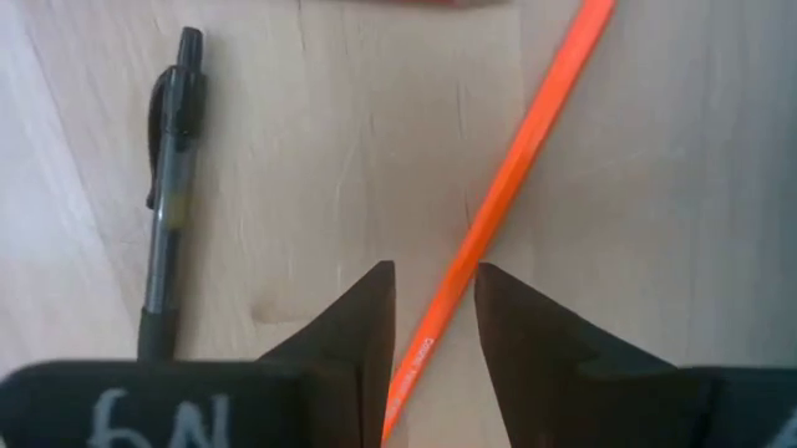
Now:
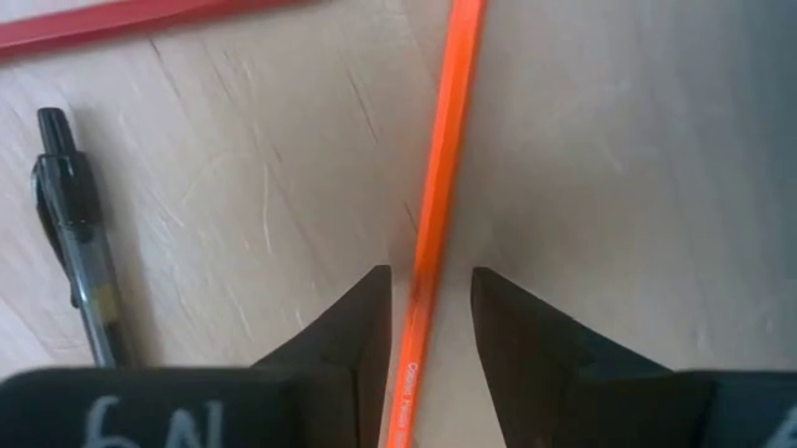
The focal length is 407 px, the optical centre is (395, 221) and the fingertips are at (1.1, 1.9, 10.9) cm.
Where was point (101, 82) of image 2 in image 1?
[241, 20]
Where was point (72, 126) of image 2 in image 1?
[204, 50]
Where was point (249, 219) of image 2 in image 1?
[327, 174]
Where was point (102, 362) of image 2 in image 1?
[156, 264]
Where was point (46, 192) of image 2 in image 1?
[166, 98]
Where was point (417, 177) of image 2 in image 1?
[483, 179]
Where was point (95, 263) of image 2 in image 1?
[180, 172]
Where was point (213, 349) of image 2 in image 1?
[254, 282]
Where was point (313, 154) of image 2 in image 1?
[402, 135]
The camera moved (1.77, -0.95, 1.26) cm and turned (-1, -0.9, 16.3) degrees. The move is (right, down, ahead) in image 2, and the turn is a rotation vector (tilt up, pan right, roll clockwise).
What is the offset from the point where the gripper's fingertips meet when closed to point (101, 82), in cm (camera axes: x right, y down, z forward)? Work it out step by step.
Match in image 1: (241, 20)
Lens distortion: small
With the camera's turn undone = (241, 20) rotated by (1, 0.9, -16.3) degrees = (196, 63)
Disparity in x = 196 − 101 = 95 px
Pixels from centre = 196 − 395 = -199 px
Depth = (focal length × move right − pixels from centre × move ahead) ÷ disparity = (407 × 1.77 − (-199) × 1.26) ÷ 95 = (720.39 − (-250.74)) ÷ 95 = 971.13 ÷ 95 = 10.2 cm
Right of the camera = (x − centre x) × depth ÷ focal length = (101 − 395) × 10.2 ÷ 407 = -7.4 cm
Down from the camera = (y − centre y) × depth ÷ focal length = (82 − 221) × 10.2 ÷ 407 = -3.5 cm
Offset = (right, down, depth) − fingertips = (-7.4, -3.5, 10.2) − (1.1, 1.9, 10.9) = (-8.5, -5.4, -0.7) cm
Between the fingers? no
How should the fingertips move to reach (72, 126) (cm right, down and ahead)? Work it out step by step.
Match in image 1: (204, 50)
Lens distortion: small
With the camera's turn undone = (204, 50) rotated by (1, 0.9, -16.3) degrees = (169, 103)
Disparity in x = 169 − 72 = 97 px
Pixels from centre = 169 − 395 = -226 px
Depth = (focal length × move right − pixels from centre × move ahead) ÷ disparity = (407 × 1.77 − (-226) × 1.26) ÷ 97 = (720.39 − (-284.76)) ÷ 97 = 1005.15 ÷ 97 = 10.4 cm
Right of the camera = (x − centre x) × depth ÷ focal length = (72 − 395) × 10.4 ÷ 407 = -8.3 cm
Down from the camera = (y − centre y) × depth ÷ focal length = (126 − 221) × 10.4 ÷ 407 = -2.4 cm
Offset = (right, down, depth) − fingertips = (-8.3, -2.4, 10.4) − (1.1, 1.9, 10.9) = (-9.4, -4.3, -0.5) cm
Between the fingers? no
